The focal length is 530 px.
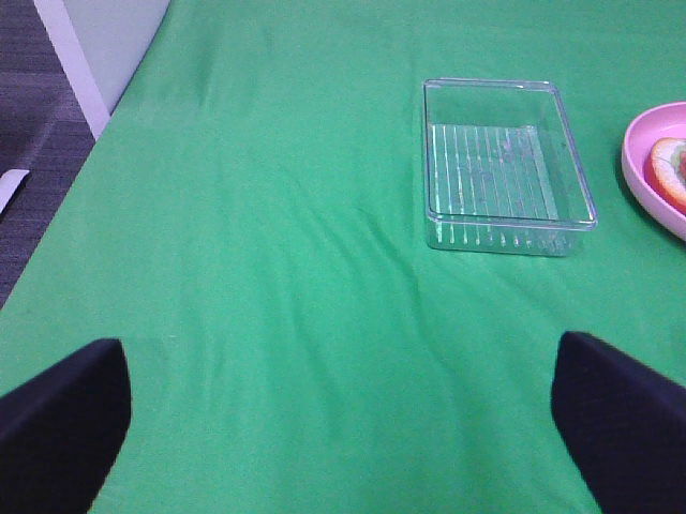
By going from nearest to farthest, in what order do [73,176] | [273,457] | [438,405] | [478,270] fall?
[273,457] < [438,405] < [478,270] < [73,176]

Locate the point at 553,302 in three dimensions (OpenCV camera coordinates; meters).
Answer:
(0.170, 0.055, 0.424)

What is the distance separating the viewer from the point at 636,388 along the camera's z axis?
0.092 m

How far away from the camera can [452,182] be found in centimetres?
51.2

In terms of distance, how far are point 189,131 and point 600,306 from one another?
42.4 cm

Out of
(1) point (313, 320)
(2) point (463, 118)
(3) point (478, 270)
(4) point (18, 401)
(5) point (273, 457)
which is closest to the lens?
(4) point (18, 401)

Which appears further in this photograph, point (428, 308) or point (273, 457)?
point (428, 308)

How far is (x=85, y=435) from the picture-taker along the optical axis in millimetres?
101

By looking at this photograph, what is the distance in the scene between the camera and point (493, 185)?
0.510 meters

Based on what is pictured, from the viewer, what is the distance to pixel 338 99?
59.7 cm

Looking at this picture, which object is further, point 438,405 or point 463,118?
point 463,118

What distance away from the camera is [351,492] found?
33.4cm

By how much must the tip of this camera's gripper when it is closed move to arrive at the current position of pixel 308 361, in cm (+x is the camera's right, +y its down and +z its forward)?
(-2.4, 6.2, 26.9)

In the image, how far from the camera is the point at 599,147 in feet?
1.793

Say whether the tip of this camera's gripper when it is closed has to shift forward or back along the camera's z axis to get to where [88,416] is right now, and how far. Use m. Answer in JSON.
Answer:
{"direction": "back", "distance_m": 0.019}

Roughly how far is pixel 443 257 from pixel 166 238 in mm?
241

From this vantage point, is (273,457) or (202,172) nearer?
(273,457)

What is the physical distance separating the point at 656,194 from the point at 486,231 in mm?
155

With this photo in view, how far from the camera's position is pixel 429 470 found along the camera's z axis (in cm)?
34.3

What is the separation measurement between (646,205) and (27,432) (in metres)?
0.506

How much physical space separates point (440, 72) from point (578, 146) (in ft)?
0.602

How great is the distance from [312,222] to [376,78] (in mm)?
236

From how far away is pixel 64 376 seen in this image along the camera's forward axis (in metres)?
0.097

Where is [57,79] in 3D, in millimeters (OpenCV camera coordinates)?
(-951, -517, 1791)

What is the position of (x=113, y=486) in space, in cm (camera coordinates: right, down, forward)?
(-14.4, 16.0, 33.7)

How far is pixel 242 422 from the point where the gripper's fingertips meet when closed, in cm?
26.8

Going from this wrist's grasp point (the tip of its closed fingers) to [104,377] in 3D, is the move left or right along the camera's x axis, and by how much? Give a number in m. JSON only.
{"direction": "left", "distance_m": 0.048}
